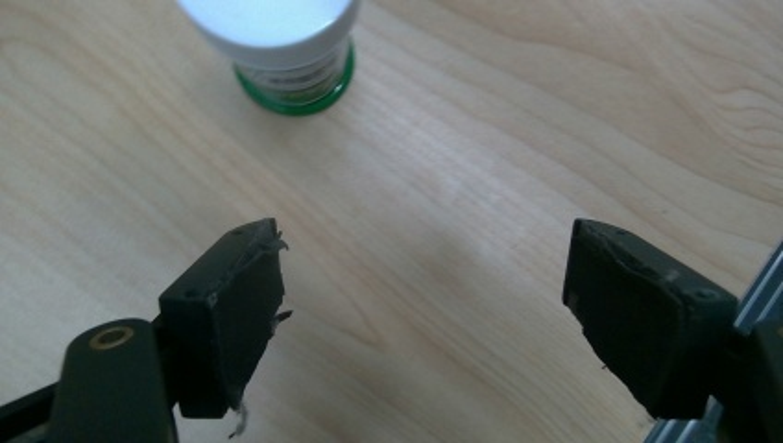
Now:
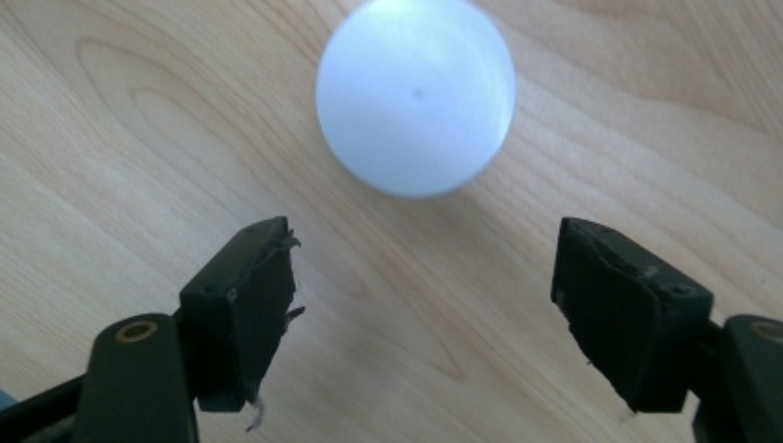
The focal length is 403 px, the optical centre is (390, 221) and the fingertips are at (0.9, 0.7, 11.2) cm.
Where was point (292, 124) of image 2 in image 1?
[179, 71]
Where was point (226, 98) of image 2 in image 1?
[102, 45]
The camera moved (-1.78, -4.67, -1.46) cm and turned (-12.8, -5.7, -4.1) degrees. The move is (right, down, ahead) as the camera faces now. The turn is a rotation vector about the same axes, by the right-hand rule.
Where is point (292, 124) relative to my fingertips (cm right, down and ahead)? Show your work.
Match in image 1: (179, 71)
Lens distortion: small
With the camera's turn undone = (179, 71) rotated by (12.8, 5.7, 4.1) degrees = (221, -48)
Disparity in y = -48 − 124 = -172 px
Pixels from centre = -48 − 221 = -269 px
Depth = (focal length × move down − pixels from centre × move ahead) / disparity = (403 × (-4.67) − (-269) × (-1.46)) / (-172) = (-1882.01 − 392.74) / (-172) = -2274.75 / (-172) = 13.2 cm
Right of the camera = (x − centre x) × depth / focal length = (292 − 390) × 13.2 / 403 = -3.2 cm
Down from the camera = (y − centre y) × depth / focal length = (124 − 221) × 13.2 / 403 = -3.2 cm
From the fingertips = (right, down, depth) − fingertips = (-3.2, -3.2, 13.2) − (0.9, 0.7, 11.2) = (-4.1, -3.9, 2.0) cm
Between the fingers? no
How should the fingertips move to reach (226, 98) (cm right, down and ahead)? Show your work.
Match in image 1: (102, 45)
Lens distortion: small
With the camera's turn undone = (102, 45) rotated by (12.8, 5.7, 4.1) degrees = (142, -80)
Disparity in y = -80 − 98 = -178 px
Pixels from centre = -80 − 221 = -301 px
Depth = (focal length × move down − pixels from centre × move ahead) / disparity = (403 × (-4.67) − (-301) × (-1.46)) / (-178) = (-1882.01 − 439.46) / (-178) = -2321.47 / (-178) = 13.0 cm
Right of the camera = (x − centre x) × depth / focal length = (226 − 390) × 13.0 / 403 = -5.3 cm
Down from the camera = (y − centre y) × depth / focal length = (98 − 221) × 13.0 / 403 = -4.0 cm
From the fingertips = (right, down, depth) − fingertips = (-5.3, -4.0, 13.0) − (0.9, 0.7, 11.2) = (-6.2, -4.7, 1.8) cm
Between the fingers? no
